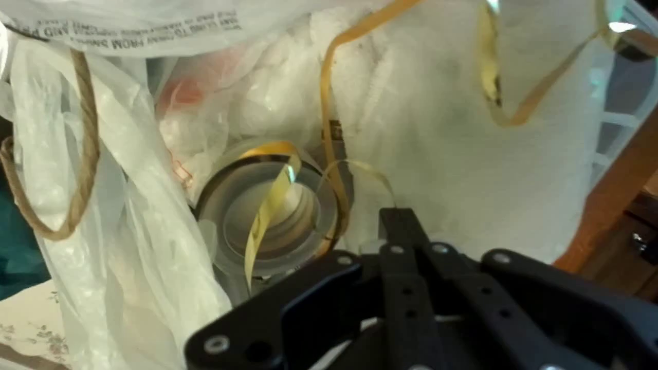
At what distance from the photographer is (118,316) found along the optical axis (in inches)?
6.90

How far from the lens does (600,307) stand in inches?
3.83

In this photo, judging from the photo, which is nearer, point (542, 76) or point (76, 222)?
point (76, 222)

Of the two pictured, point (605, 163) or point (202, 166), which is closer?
point (202, 166)

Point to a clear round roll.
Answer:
(287, 257)

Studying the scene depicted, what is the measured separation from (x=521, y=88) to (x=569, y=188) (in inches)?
2.48

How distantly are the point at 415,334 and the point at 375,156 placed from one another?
139mm

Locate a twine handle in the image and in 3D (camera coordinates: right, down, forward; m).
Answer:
[88, 139], at (-0.073, -0.014, 0.112)

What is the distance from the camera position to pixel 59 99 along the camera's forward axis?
148mm

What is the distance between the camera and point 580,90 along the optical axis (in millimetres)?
180

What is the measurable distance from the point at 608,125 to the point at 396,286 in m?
0.230

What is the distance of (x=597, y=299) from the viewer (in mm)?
100

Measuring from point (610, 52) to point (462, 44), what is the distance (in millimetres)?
67

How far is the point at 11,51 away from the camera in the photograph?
17.4cm

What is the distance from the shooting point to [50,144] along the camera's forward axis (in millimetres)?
150

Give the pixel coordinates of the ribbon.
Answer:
(264, 220)

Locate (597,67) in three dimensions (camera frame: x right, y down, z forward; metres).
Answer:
(0.126, -0.057, 0.180)

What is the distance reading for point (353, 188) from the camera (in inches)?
8.58

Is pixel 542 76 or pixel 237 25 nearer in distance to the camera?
pixel 237 25

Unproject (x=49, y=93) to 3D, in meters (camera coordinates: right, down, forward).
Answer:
(-0.110, -0.036, 0.146)
